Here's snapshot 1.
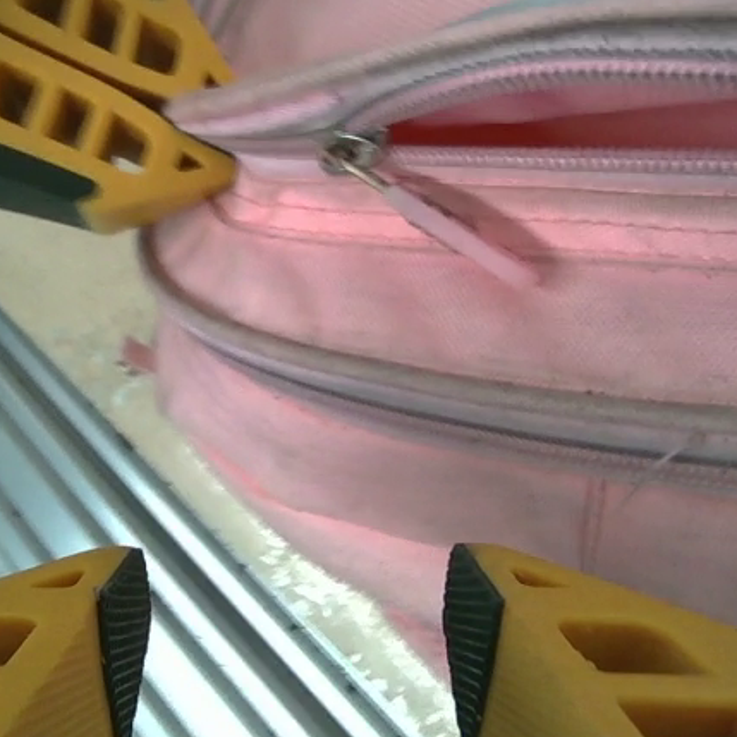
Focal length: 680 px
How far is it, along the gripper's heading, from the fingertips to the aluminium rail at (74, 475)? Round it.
About 0.19 m

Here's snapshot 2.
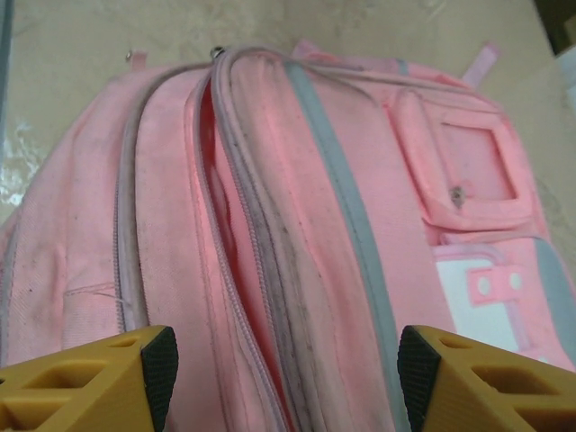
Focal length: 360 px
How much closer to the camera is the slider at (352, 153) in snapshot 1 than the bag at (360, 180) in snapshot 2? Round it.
0.08 m

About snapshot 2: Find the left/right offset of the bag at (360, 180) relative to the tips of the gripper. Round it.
Right by 0.04 m

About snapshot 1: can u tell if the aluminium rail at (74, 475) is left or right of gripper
Left

